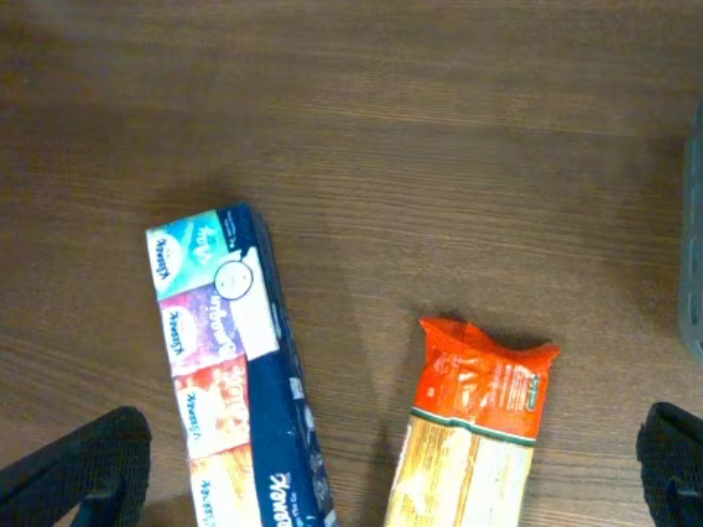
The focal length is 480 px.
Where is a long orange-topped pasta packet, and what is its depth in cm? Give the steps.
Position in the image: (463, 467)
Edge pixels: (410, 421), (534, 444)
Apparent size = sqrt((534 - 410)^2 + (444 - 421)^2) = 126 px
Actual size ≈ 8.1 cm
Distance = focal length * actual size / apparent size = 480 * 8.1 / 126 = 30.9 cm
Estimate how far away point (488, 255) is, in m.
0.36
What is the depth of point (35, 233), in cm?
41.0
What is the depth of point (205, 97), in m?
0.42
